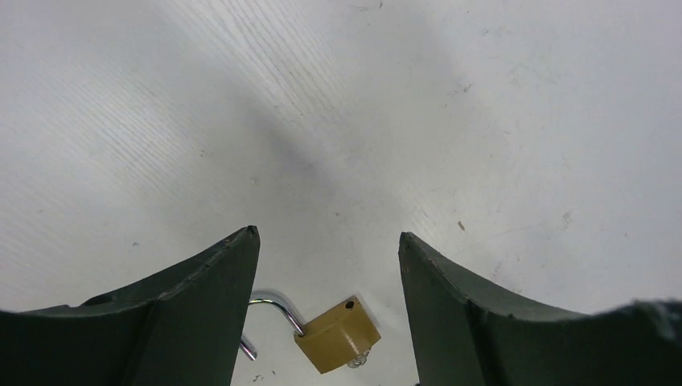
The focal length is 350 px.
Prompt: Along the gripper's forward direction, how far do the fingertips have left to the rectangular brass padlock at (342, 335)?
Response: 0.8 in from the fingertips.

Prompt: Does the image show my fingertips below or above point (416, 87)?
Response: In the image, the fingertips are below point (416, 87).

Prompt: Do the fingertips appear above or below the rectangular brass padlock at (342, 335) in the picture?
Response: The fingertips appear above the rectangular brass padlock at (342, 335) in the picture.

